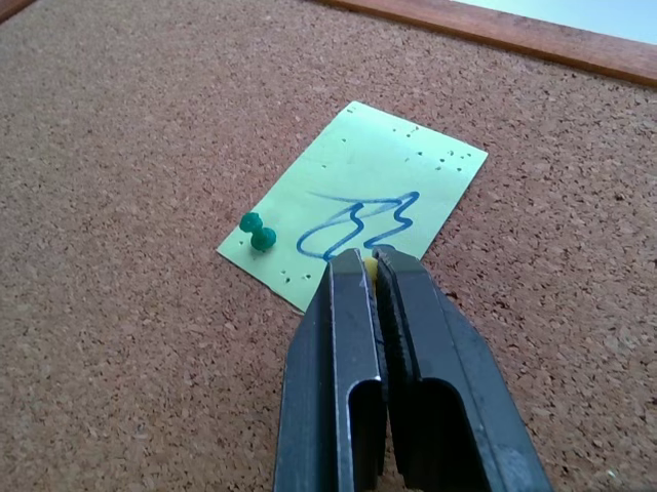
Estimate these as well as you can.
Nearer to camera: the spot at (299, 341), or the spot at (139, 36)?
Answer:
the spot at (299, 341)
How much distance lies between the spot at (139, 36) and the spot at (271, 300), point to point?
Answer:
15.9 cm
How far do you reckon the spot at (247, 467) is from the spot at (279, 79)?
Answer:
13.6 cm
